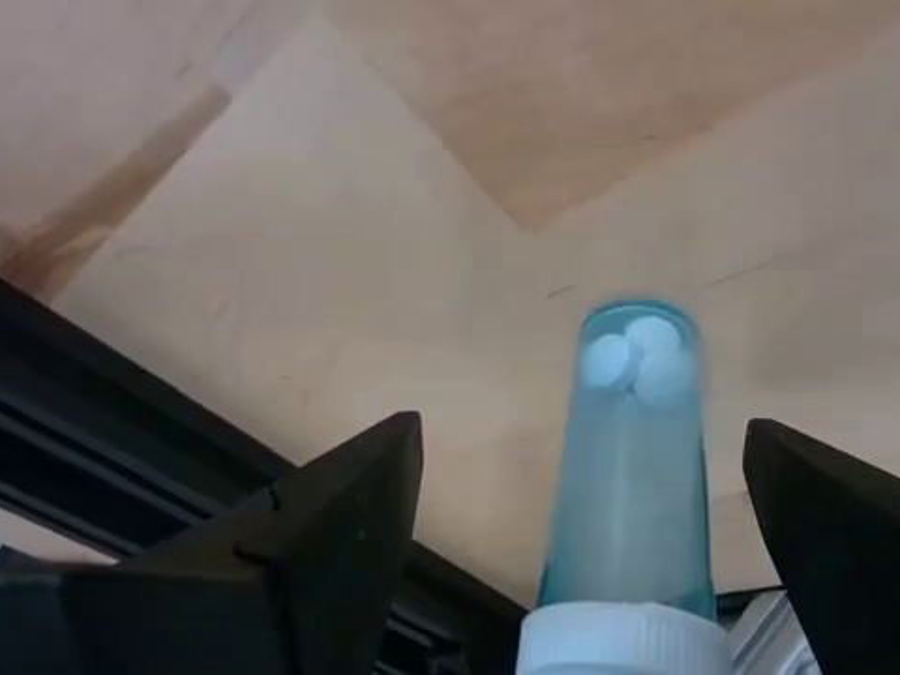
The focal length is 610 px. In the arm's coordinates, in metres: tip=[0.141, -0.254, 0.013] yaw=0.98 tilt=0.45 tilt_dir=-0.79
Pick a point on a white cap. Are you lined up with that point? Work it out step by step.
White cap: pixel (584, 638)
Where the gripper would land: (596, 369)
Error right in the picture ≈ -0.001 m
Error up in the picture ≈ 0.020 m, ignoring height (the point only appears below the landing spot because of the viewpoint)
Picture right, in the arm's axes = (cos(yaw), sin(yaw)) = (cos(0.98), sin(0.98)) = (0.557, 0.830)
Picture up, in the arm's axes = (-sin(yaw), cos(yaw)) = (-0.830, 0.557)
Move = error right · picture right + error up · picture up = -0.001 · (0.557, 0.830) + 0.020 · (-0.830, 0.557) = (-0.017, 0.010) m
Target = tip + move = (0.141, -0.254) + (-0.017, 0.010) = (0.124, -0.244) m
Length of the move = √((-0.017)² + 0.010²) = 0.01972 m
Lined up (within 0.02 m)? 0.01972 < 0.02, so yes
